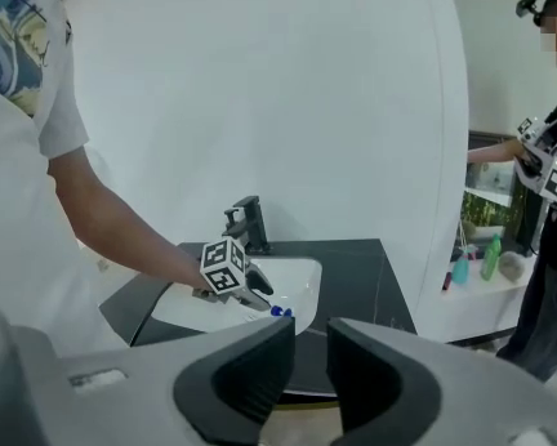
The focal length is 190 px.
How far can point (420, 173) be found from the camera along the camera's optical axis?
0.482 metres

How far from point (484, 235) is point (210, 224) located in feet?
4.598

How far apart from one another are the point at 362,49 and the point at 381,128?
0.240 metres

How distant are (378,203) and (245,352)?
592 mm

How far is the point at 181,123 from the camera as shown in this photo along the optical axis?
0.621m

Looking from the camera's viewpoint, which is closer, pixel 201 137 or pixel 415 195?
pixel 415 195

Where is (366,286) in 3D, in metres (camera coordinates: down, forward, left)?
(0.149, 0.405, -0.199)

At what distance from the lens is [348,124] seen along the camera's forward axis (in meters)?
0.496

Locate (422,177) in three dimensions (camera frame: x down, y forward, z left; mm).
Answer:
(-141, 484, -432)

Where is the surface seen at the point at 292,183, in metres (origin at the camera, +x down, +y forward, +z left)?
(-0.124, 0.605, -0.041)

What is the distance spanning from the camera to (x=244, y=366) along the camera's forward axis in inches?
2.60

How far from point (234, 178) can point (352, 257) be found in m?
0.455

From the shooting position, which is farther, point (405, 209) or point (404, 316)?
point (405, 209)

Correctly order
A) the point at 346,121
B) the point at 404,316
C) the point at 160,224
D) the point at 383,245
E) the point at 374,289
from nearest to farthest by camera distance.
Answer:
the point at 404,316, the point at 374,289, the point at 346,121, the point at 383,245, the point at 160,224

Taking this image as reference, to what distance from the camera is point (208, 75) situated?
1.763ft

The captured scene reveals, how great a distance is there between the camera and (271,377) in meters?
0.080

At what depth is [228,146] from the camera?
0.612 metres

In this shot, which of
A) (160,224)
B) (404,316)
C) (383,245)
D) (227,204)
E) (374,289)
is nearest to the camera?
(404,316)

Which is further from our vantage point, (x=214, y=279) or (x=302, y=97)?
(x=302, y=97)

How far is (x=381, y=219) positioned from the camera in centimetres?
56.8

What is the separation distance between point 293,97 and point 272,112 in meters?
0.076

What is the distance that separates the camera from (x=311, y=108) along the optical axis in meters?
0.509

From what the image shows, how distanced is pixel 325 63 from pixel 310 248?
1.841 feet
